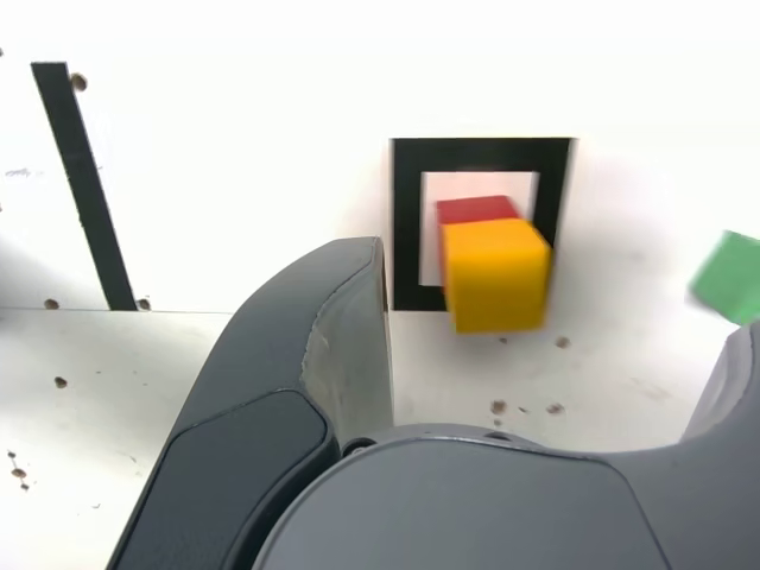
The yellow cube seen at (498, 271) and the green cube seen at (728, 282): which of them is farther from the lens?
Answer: The green cube
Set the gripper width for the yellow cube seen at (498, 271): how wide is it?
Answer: 4.3 centimetres
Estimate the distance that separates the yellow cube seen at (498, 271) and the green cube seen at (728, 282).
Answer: 15.3 centimetres
